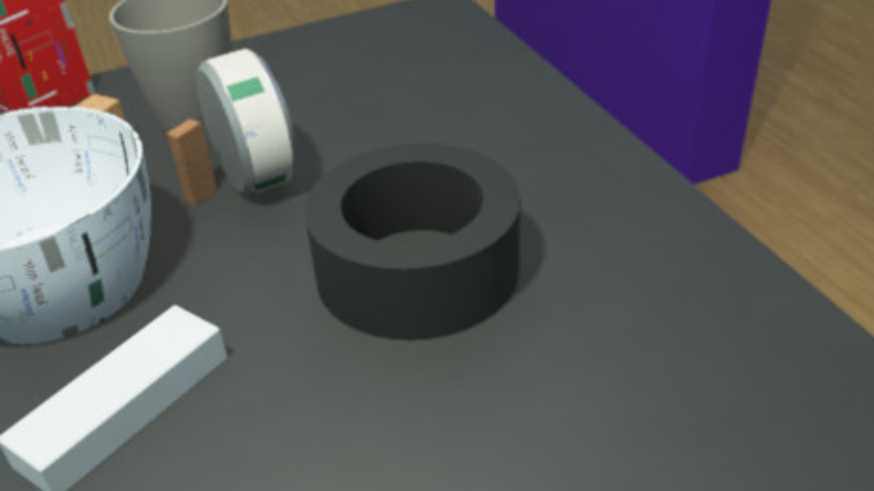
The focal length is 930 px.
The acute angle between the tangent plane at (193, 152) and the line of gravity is 0°.
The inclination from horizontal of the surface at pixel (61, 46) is 90°.
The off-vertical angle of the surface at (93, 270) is 12°.
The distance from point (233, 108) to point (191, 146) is 4.9 cm.
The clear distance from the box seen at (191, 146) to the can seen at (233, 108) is 1.0 cm.
